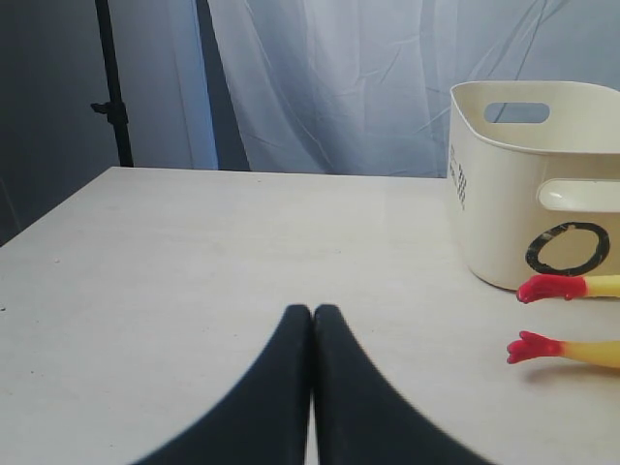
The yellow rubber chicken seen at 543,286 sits 24.0 cm from the gripper's fingertips.
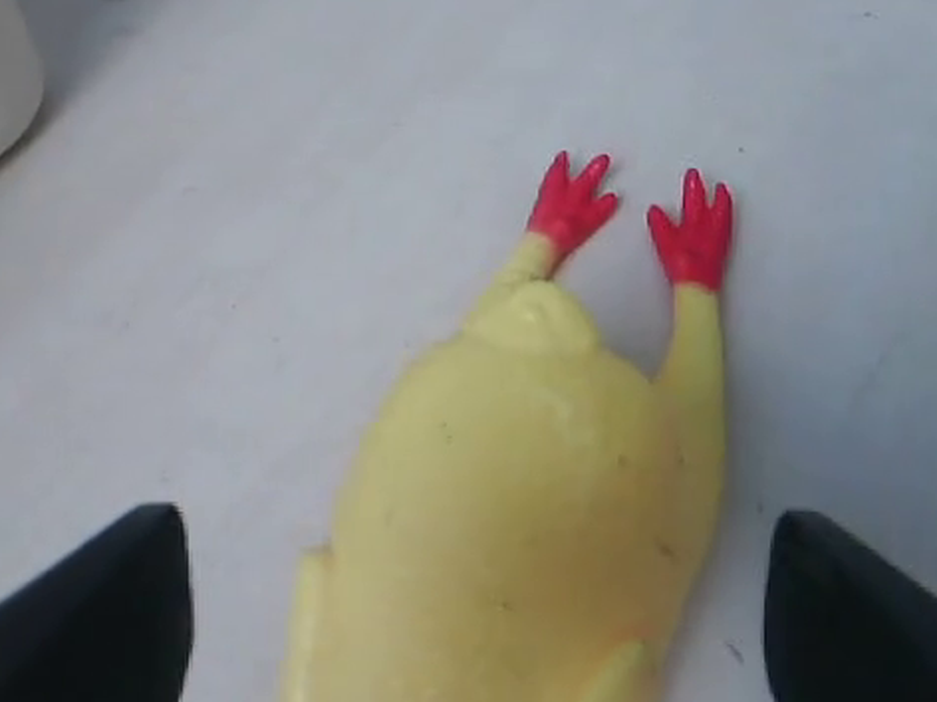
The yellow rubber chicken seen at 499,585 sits 7.5 cm from the gripper's fingertips.
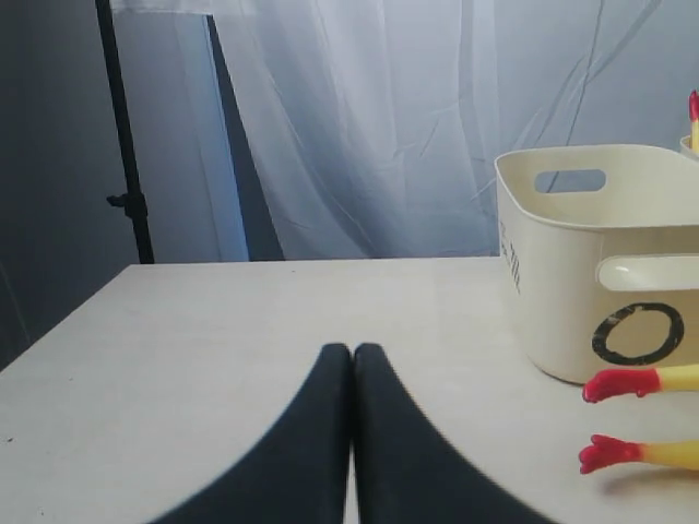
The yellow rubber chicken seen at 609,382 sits 25.2 cm from the gripper's fingertips.
